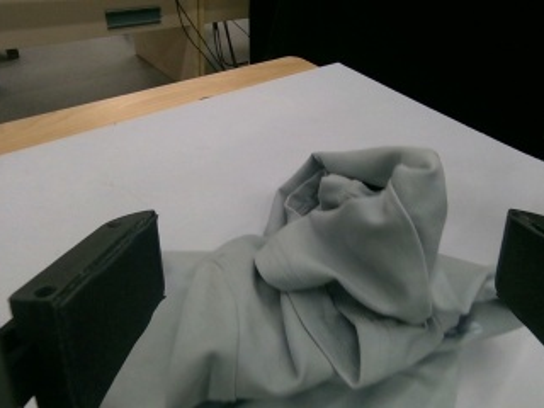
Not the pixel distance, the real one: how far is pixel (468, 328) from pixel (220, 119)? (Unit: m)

approximately 0.346 m

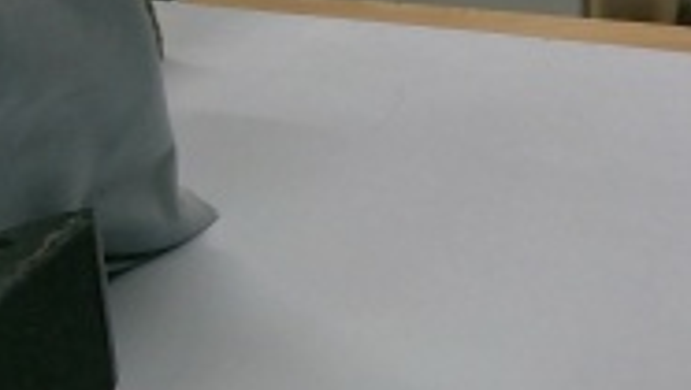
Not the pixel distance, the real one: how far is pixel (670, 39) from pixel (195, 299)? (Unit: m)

approximately 0.363 m

